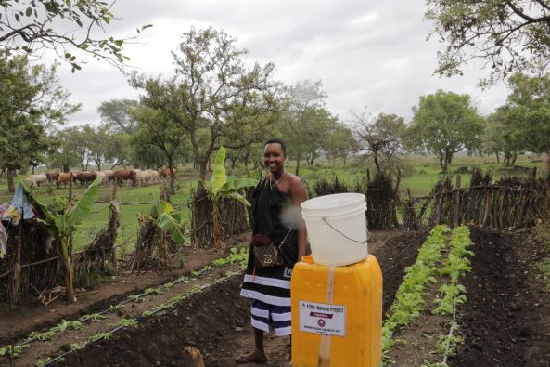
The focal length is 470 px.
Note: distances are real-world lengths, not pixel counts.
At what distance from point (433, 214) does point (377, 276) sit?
10.4 meters

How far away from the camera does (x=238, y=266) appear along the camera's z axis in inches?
334

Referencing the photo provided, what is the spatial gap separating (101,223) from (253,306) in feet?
42.0

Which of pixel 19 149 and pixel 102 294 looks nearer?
pixel 102 294

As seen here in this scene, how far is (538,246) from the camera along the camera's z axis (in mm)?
9154

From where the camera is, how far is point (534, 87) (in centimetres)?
1179

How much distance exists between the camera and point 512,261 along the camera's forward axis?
337 inches

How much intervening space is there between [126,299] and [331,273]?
16.8 feet

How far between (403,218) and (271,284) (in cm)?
887

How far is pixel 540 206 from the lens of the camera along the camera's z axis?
10.7m

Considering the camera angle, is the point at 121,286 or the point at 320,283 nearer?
the point at 320,283

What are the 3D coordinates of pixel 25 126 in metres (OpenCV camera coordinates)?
(-11.83, -2.68, 21.99)

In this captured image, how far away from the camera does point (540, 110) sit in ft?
125

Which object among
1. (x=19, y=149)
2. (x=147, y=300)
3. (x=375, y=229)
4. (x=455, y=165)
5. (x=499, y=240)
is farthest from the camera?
(x=455, y=165)

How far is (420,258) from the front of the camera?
7927mm

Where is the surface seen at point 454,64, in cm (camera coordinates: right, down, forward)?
(457, -303, 1183)

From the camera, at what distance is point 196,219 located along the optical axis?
9884 mm

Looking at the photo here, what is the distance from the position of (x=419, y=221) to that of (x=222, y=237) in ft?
17.3

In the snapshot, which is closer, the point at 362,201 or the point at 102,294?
the point at 362,201

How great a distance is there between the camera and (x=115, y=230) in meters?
7.66

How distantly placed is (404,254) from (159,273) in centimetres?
472

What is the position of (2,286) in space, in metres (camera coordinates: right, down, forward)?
(-3.54, 1.34, 6.05)

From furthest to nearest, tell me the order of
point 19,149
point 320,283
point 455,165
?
point 455,165
point 19,149
point 320,283
